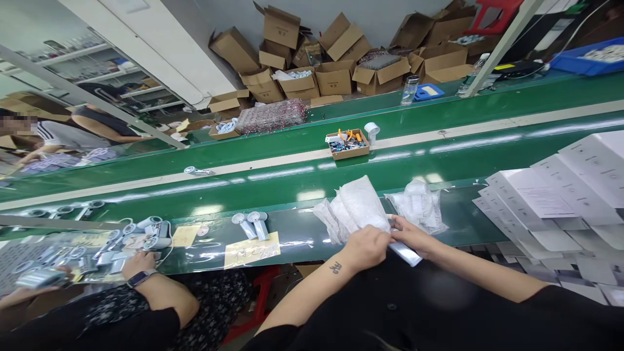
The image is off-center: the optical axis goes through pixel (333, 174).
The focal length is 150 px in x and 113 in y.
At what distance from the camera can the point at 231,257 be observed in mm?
601

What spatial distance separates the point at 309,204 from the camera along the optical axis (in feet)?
2.198

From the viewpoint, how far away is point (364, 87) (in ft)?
7.586

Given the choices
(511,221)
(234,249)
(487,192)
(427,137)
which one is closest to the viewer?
(511,221)

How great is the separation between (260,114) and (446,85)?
4.229ft

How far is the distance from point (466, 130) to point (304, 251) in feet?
3.538

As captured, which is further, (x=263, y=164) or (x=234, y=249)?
(x=263, y=164)

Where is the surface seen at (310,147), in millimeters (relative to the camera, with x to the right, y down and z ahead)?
(-207, -332, 1393)

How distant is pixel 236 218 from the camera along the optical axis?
63.1 cm

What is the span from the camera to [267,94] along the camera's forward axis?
8.864 feet

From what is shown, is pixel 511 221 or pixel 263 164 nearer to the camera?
pixel 511 221

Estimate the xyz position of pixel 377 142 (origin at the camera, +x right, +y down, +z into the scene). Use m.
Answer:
(0.243, -0.236, 0.836)

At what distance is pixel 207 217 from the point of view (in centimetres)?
74.0

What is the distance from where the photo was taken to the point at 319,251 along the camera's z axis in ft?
1.848

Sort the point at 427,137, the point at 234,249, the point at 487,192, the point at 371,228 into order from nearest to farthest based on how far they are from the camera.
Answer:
the point at 371,228, the point at 487,192, the point at 234,249, the point at 427,137

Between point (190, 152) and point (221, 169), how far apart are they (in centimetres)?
76.1

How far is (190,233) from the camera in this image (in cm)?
70.2

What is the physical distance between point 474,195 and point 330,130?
98.6 cm

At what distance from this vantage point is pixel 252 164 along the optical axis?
2.865 feet

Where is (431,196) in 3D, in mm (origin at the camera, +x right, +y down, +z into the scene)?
(344, 100, 535)

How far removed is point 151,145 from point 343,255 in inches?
82.69

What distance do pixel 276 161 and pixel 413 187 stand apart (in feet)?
2.259

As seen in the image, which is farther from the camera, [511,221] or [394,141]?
[394,141]
